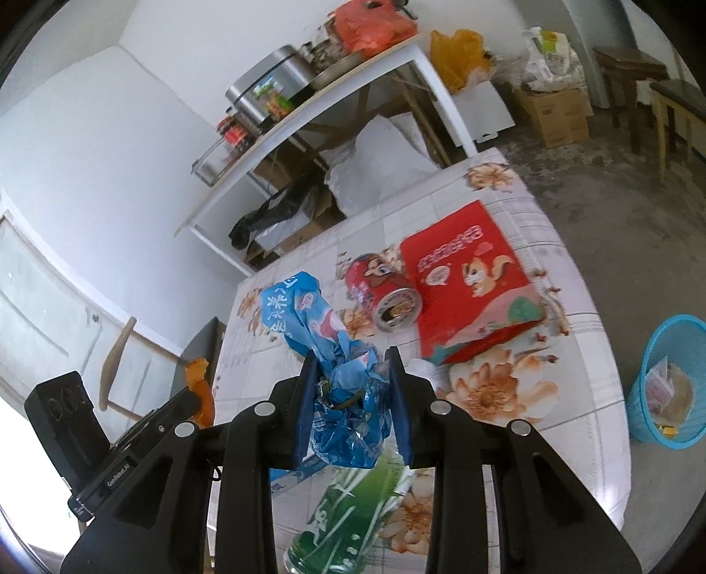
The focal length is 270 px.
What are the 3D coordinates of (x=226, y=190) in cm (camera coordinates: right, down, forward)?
(-44.2, -35.9, 85.5)

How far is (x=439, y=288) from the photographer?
308 millimetres

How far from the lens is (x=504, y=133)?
1132 mm

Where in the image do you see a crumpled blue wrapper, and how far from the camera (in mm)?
(344, 410), 102 mm

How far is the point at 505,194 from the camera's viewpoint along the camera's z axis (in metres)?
0.32

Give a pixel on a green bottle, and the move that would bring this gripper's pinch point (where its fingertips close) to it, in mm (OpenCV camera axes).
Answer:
(353, 507), offset (1, 129, 30)

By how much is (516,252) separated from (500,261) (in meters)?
0.03

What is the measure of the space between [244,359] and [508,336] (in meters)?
0.46

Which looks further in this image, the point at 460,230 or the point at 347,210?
the point at 347,210

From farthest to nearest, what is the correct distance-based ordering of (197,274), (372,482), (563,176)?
(197,274) > (563,176) > (372,482)

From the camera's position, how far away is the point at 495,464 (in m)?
0.06

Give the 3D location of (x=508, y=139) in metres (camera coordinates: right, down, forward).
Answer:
(0.836, -0.798, 1.094)

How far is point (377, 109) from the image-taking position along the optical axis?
4.326 feet

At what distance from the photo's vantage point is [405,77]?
127.5 centimetres

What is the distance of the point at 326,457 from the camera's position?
97 mm

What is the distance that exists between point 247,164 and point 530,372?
867 millimetres

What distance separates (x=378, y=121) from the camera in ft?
3.56

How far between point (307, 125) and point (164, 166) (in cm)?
104.9

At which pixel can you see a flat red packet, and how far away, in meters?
(467,282), 0.284 meters

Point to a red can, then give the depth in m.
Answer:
[388, 291], 0.276 m

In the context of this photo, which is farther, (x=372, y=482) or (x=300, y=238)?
(x=300, y=238)

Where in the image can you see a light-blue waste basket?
[670,379]
